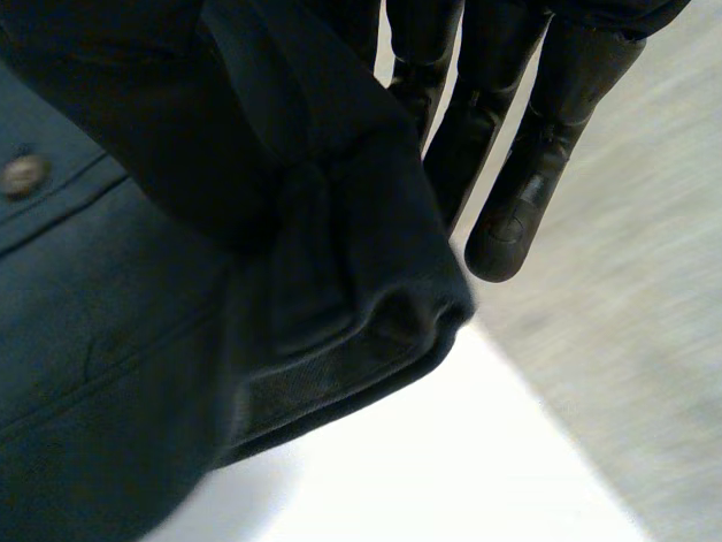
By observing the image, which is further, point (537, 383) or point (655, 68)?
point (537, 383)

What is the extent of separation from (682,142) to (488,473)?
1.339ft

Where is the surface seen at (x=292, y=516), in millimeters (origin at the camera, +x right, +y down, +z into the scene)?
(-42, 150, 275)

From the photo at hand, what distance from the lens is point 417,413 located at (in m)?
0.417

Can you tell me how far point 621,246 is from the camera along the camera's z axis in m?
0.534

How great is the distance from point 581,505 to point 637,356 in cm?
18.2

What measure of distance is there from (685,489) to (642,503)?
0.169 ft

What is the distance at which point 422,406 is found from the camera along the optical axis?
0.428 metres

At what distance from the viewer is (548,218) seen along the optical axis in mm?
578

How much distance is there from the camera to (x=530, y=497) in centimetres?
44.0

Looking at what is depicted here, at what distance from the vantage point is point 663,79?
49.6cm

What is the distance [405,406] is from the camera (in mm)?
411

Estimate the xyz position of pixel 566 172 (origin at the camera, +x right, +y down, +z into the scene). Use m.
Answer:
(0.254, -0.123, 0.561)

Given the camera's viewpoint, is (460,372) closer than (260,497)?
No

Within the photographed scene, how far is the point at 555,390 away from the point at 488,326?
118 millimetres

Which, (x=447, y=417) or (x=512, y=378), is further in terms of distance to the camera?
(x=512, y=378)

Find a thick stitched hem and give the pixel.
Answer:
(337, 375)

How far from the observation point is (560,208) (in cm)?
56.9
